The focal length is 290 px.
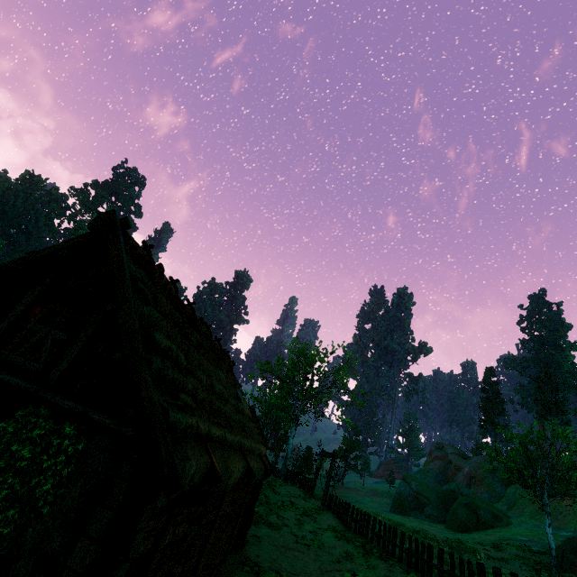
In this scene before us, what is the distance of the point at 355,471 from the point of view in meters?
54.5

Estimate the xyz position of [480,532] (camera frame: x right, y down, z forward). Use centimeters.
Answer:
(2060, 2610, 3088)

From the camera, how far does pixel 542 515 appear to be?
107 ft

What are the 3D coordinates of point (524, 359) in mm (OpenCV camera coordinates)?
(54956, 16497, 67250)

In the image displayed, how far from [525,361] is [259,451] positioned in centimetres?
7854

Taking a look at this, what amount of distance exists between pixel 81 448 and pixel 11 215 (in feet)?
277

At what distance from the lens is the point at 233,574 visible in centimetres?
1057

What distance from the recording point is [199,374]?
28.3 feet

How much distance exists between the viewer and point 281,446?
5566 cm

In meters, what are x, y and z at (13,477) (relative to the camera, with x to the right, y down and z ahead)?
(-4.51, 3.09, 4.72)

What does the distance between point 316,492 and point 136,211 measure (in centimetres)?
7730

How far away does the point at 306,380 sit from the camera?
3422 centimetres

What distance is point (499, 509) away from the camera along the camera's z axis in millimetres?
34844

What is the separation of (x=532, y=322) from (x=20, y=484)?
90.8 metres

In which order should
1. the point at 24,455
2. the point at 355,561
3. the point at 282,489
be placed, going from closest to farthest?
1. the point at 24,455
2. the point at 355,561
3. the point at 282,489

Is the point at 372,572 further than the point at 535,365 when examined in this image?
No

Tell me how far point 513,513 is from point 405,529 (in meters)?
21.6

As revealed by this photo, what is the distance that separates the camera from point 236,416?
11734mm

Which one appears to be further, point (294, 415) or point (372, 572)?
point (294, 415)

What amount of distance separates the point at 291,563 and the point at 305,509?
24.5 feet

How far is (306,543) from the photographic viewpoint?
50.2 ft

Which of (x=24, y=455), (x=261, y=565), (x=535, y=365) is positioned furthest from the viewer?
(x=535, y=365)

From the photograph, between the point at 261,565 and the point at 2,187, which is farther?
the point at 2,187
